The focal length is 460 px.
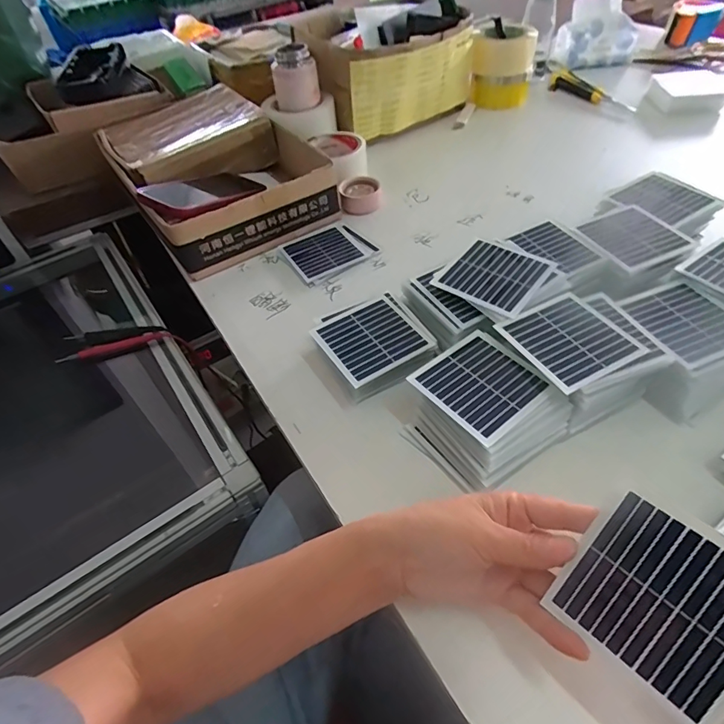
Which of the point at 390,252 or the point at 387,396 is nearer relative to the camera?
the point at 387,396

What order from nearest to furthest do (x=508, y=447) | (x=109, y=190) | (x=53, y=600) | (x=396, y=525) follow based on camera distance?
(x=396, y=525)
(x=508, y=447)
(x=53, y=600)
(x=109, y=190)

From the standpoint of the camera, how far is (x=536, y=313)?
421mm

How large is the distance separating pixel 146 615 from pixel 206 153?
59.4 cm

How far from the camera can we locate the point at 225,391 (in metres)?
0.73

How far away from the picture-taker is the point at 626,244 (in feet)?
1.60

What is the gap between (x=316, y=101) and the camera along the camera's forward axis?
0.75m

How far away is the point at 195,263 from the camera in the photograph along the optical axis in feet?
1.85

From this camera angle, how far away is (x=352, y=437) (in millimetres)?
427

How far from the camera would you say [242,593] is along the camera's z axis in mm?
309

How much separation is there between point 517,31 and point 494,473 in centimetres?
87.4

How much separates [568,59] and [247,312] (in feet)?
3.00

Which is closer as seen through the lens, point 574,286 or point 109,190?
point 574,286

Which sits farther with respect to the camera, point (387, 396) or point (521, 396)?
point (387, 396)

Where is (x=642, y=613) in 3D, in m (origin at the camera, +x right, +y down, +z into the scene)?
(0.150, 0.135, 0.248)

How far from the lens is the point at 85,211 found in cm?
79.5

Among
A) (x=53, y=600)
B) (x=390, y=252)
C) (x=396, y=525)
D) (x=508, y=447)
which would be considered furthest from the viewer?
(x=390, y=252)

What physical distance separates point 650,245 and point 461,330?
23.1cm

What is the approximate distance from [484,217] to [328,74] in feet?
1.16

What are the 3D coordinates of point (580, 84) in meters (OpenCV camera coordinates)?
(0.412, -0.524, 0.875)

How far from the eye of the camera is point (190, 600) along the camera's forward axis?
12.52 inches

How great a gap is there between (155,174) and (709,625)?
0.73 m

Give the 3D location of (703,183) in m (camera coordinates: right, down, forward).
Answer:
(0.552, -0.289, 0.749)
